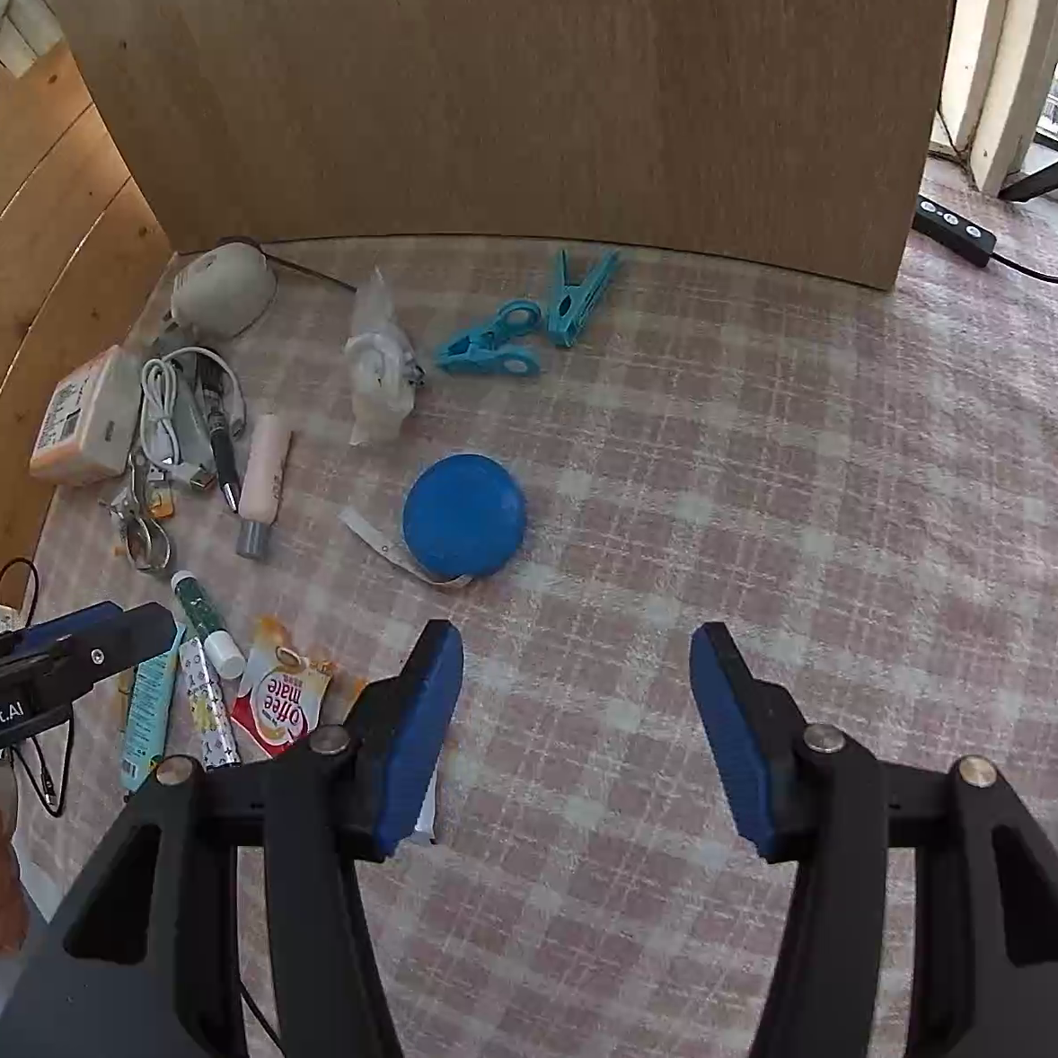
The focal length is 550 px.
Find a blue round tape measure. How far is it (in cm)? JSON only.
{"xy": [463, 515], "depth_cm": 20.4}
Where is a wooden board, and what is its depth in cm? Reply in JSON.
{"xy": [502, 71], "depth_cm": 18.2}
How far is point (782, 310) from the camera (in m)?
0.22
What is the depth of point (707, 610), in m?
0.19
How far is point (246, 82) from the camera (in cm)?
20.4
